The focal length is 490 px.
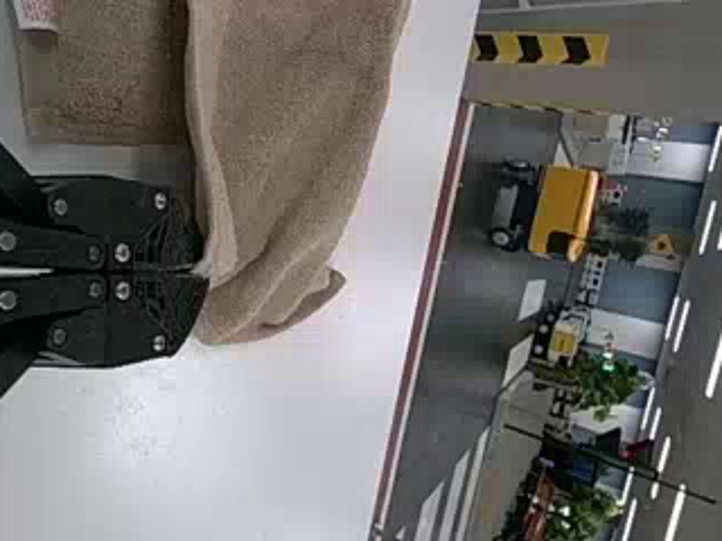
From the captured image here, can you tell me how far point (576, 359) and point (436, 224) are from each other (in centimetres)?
792.3

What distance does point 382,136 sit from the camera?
46.6cm

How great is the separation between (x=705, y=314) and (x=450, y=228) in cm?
857.3

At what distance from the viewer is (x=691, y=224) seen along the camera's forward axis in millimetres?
12319

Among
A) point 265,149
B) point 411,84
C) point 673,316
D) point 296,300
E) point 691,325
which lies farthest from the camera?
point 673,316

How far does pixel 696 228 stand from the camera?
12.246m

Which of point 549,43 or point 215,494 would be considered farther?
point 549,43

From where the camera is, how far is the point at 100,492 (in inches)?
10.89

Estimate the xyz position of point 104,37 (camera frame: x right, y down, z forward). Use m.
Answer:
(-0.115, -0.105, 0.220)

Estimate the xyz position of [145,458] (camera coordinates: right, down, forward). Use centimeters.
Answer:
(-13.1, 11.4, 29.9)

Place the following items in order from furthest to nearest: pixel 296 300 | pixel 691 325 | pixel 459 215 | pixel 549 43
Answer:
pixel 691 325
pixel 459 215
pixel 549 43
pixel 296 300

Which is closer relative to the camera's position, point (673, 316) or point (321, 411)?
point (321, 411)

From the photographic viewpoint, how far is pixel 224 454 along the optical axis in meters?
0.364

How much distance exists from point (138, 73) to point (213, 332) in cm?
15.2

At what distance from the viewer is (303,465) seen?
1.558ft

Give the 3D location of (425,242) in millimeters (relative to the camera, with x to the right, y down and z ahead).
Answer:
(82, -36, 625)

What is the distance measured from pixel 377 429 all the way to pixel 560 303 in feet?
35.034

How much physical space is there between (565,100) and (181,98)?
266.3 cm

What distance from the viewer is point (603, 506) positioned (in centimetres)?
1148.2

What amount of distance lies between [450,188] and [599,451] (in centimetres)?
475.2

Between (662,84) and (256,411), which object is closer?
(256,411)

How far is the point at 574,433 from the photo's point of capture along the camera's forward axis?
10994 mm

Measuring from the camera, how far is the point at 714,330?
8299 mm
